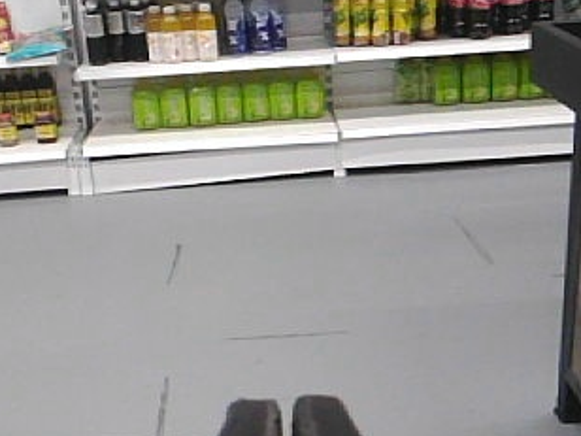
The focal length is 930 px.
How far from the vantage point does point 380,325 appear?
7.181 ft

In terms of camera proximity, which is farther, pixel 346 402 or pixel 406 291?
pixel 406 291

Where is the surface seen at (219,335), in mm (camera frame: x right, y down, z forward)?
(-167, 276, 2178)

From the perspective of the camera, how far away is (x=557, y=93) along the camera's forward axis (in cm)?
149.6

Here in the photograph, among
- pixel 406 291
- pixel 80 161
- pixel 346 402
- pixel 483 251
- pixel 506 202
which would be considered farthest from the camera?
pixel 80 161

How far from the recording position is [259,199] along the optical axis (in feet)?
10.075

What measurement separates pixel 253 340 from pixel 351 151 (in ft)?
4.022

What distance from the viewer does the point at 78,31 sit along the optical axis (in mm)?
3364

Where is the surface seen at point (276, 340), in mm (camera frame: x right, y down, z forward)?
(-34, 284, 2144)

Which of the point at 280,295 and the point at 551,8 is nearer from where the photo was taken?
the point at 280,295

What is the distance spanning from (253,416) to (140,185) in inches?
124.29

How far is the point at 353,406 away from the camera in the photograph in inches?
73.33

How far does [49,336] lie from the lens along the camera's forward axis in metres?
2.221

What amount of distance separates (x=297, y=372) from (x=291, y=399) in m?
0.120

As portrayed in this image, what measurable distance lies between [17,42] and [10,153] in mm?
400

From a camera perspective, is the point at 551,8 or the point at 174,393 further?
the point at 551,8

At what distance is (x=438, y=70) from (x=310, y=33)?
0.500m

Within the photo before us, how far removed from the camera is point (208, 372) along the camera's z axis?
2.020 metres

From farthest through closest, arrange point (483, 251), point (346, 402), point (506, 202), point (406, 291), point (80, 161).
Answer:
point (80, 161) > point (506, 202) > point (483, 251) > point (406, 291) > point (346, 402)

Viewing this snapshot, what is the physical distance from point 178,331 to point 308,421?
2.130 metres

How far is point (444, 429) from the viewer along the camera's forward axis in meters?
1.770

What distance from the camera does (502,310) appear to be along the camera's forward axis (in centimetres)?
223.1

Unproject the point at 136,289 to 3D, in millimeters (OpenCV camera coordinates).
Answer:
(-407, 191, 2453)
